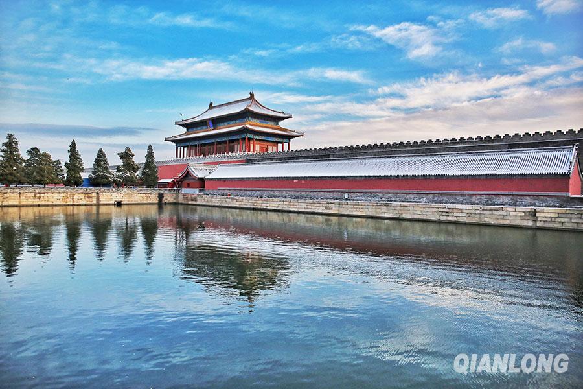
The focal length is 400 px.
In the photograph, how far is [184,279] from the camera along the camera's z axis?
12.2m

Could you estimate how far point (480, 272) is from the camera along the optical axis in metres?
13.2

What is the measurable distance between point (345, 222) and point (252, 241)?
1001 cm

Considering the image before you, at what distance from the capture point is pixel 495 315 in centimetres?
920

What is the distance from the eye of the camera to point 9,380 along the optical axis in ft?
20.6

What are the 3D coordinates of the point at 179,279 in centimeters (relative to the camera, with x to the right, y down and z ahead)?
(-342, 259, 1231)

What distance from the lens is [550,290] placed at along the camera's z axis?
11070 millimetres

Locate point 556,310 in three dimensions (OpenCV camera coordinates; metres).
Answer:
(6.22, 2.73, 9.45)

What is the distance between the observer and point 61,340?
769 centimetres

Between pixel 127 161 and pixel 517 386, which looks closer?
pixel 517 386

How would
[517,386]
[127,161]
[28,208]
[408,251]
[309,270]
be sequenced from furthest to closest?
[127,161] > [28,208] > [408,251] > [309,270] > [517,386]

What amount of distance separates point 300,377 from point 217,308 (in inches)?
145

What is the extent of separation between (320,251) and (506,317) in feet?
28.6

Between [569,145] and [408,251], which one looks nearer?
[408,251]

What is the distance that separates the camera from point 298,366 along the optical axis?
6758 millimetres

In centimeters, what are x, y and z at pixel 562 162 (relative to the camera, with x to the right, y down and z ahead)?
(1659, -196, 2461)

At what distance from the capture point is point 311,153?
41.1m

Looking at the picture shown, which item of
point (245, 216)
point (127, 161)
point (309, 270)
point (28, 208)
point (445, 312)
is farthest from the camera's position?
point (127, 161)

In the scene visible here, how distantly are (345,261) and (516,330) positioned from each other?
7169 millimetres

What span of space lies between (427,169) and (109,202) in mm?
35437

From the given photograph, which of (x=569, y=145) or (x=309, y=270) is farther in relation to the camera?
(x=569, y=145)

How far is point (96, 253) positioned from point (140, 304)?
7.79m

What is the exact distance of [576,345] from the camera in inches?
299
